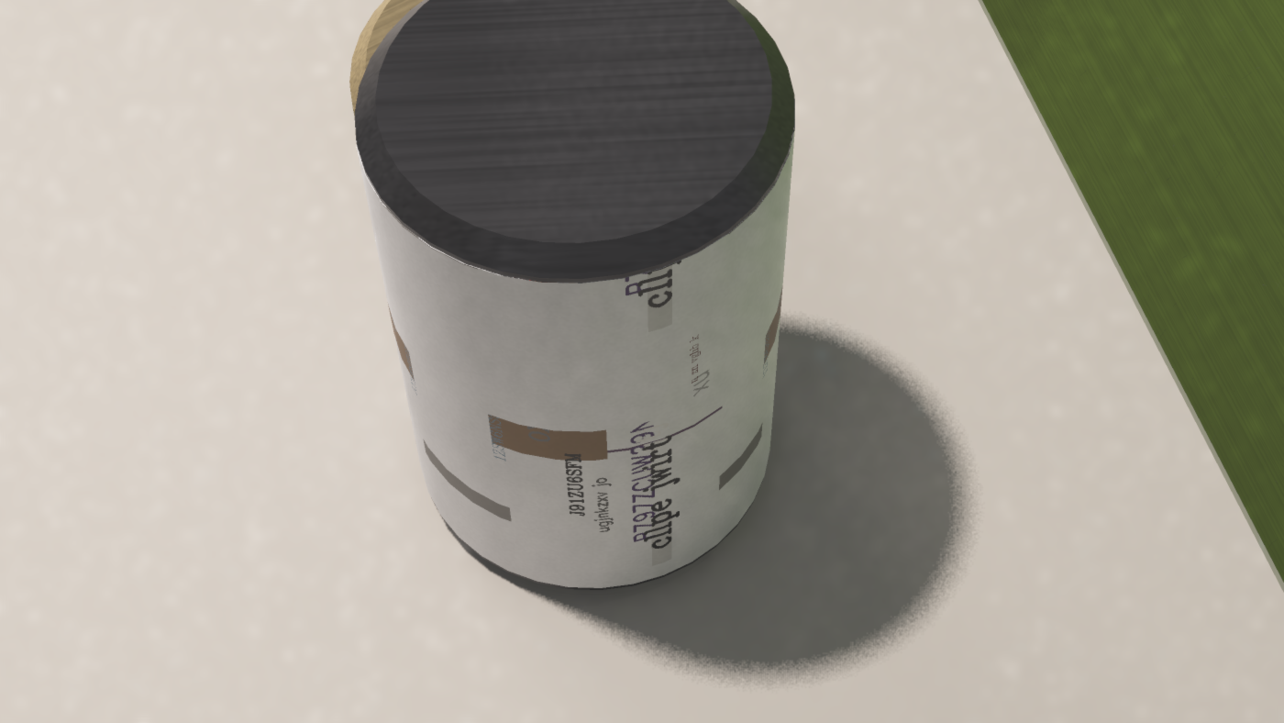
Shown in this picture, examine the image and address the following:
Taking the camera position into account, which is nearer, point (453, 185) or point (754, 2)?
point (453, 185)

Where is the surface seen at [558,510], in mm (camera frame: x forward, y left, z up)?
(359, 16, -28)

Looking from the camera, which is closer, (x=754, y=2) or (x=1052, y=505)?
(x=1052, y=505)

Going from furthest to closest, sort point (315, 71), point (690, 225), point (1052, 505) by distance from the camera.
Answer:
point (315, 71) → point (1052, 505) → point (690, 225)

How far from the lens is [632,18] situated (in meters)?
0.33

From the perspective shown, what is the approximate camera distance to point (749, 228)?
0.31 m

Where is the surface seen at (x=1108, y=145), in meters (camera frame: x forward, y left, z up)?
(1.274, -0.310, 0.144)

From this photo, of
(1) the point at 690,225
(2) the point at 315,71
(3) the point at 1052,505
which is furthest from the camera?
(2) the point at 315,71

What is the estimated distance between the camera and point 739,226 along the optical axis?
1.012ft

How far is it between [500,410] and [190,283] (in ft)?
0.42

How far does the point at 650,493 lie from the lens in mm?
357

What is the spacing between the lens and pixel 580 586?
0.38 m

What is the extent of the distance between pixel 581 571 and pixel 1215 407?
90.2cm

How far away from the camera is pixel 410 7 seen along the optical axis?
436 millimetres

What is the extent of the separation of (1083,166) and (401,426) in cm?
99.0

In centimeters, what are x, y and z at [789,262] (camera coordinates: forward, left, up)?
(43.6, -3.4, 2.2)

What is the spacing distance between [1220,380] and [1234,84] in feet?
0.65

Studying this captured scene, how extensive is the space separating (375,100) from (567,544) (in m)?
0.10

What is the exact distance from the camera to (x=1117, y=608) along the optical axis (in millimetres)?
385

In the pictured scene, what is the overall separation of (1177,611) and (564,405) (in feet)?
0.46

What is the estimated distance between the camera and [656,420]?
0.34 meters

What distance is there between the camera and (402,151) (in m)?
0.31
